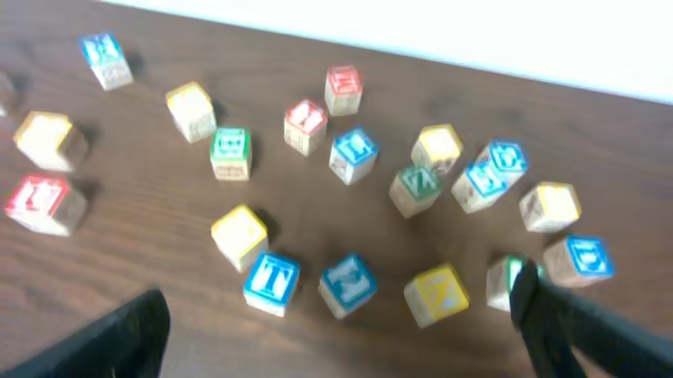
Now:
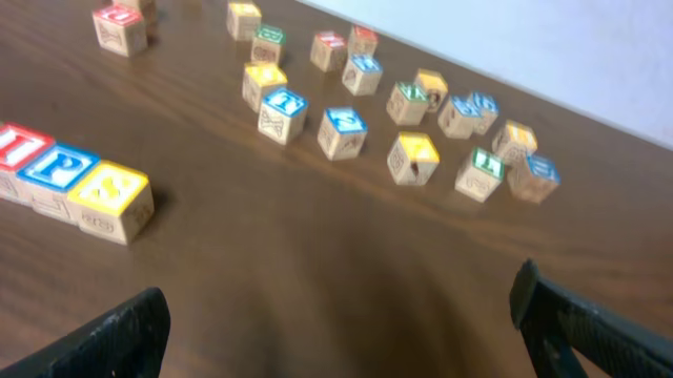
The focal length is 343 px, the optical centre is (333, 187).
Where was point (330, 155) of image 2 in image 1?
[339, 316]
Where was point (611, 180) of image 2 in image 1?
[664, 203]
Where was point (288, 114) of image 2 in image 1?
[279, 301]
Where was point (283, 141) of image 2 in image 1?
[281, 314]
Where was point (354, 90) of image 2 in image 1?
[347, 179]
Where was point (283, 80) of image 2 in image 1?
[261, 233]
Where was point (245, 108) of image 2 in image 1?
[226, 268]
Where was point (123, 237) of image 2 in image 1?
out of view
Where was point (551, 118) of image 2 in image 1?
[582, 119]
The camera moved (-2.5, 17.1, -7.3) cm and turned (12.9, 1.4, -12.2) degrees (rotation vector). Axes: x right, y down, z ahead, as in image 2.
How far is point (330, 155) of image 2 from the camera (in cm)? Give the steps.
In image 1: (339, 316)
Lens distortion: small
Corrected for the turn = (339, 316) rotated by (-12.9, -1.4, 12.2) degrees = (291, 411)
Shift in y = 411 - 155 = 256 px
Pixels from centre = 411 - 187 = 224 px
Depth = (focal length * move down - pixels from centre * move ahead) / shift = (343 * 17.1 - 224 * (-7.3)) / 256 = (5865.3 - (-1635.2)) / 256 = 7500.5 / 256 = 29.3 cm
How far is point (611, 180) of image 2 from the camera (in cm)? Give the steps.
In image 1: (664, 203)
Lens distortion: small
Corrected for the turn = (664, 203) rotated by (-12.9, -1.4, 12.2) degrees = (648, 354)
Shift in y = 354 - 180 = 174 px
Pixels from centre = 354 - 187 = 167 px
Depth = (focal length * move down - pixels from centre * move ahead) / shift = (343 * 17.1 - 167 * (-7.3)) / 174 = (5865.3 - (-1219.1)) / 174 = 7084.4 / 174 = 40.7 cm
